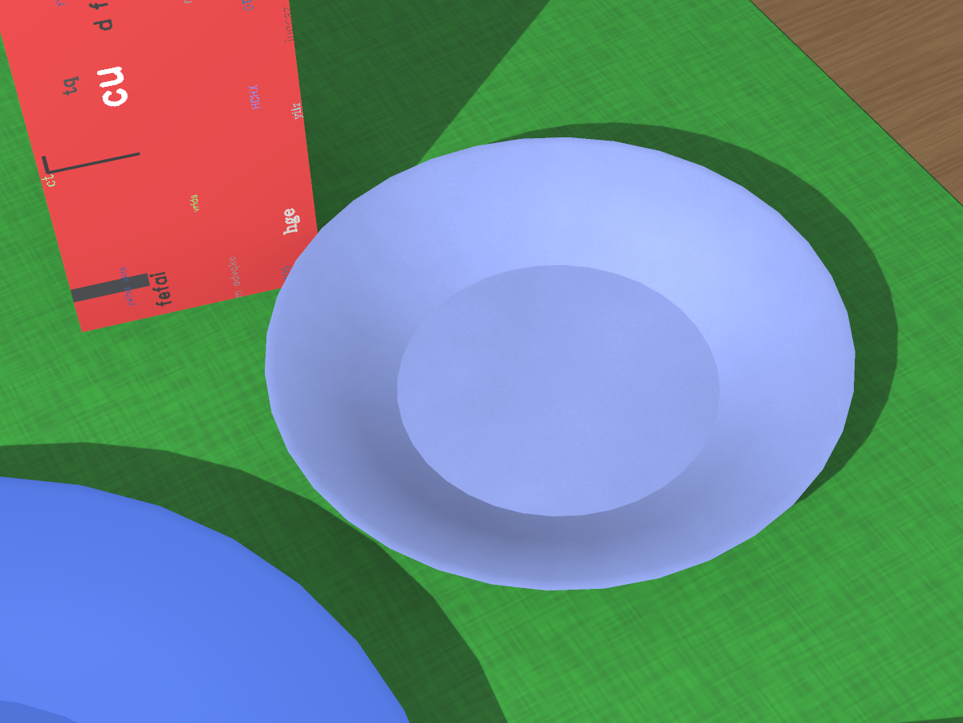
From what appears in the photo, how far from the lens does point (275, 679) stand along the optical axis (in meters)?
0.482

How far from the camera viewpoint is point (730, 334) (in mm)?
561

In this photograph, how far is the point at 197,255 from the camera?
56.5 centimetres

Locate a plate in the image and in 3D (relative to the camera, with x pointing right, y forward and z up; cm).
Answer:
[559, 363], at (2.2, 56.0, -0.1)

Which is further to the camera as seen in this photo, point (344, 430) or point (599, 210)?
point (599, 210)

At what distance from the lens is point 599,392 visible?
1.814 feet

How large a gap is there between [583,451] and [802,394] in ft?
0.201

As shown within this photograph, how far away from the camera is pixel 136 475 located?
21.38 inches

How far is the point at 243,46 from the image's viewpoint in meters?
0.512

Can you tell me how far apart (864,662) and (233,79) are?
0.221 metres

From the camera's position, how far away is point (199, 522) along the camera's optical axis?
20.96 inches

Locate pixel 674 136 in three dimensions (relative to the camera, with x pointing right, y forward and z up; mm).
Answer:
(61, 623, 71)

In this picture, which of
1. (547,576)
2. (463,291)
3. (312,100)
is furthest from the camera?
(312,100)

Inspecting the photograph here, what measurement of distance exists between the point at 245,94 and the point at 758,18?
0.208m

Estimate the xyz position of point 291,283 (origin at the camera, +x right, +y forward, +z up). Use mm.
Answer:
(-53, 557, 22)

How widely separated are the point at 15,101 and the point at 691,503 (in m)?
0.267

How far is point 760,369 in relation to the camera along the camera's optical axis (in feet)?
1.803

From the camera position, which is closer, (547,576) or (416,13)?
(547,576)
